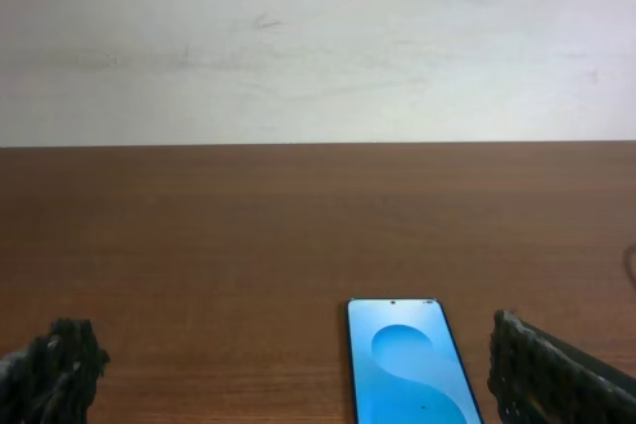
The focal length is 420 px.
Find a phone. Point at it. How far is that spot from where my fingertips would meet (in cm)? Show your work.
Where the fingertips would meet: at (293, 340), depth ≈ 9.5 cm
Phone: at (413, 387), depth ≈ 26.5 cm
Forward = object depth − fingertip depth = 26.5 − 9.5 = 17.0 cm
Right of the fingertips ≈ 7.4 cm
Down from the fingertips ≈ 9.0 cm
Total distance = √(forward² + right² + down²) = √(17.0² + 7.4² + 9.0²) = 20.6 cm
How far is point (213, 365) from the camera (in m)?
0.29
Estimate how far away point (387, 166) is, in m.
0.56
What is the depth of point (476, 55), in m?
0.56
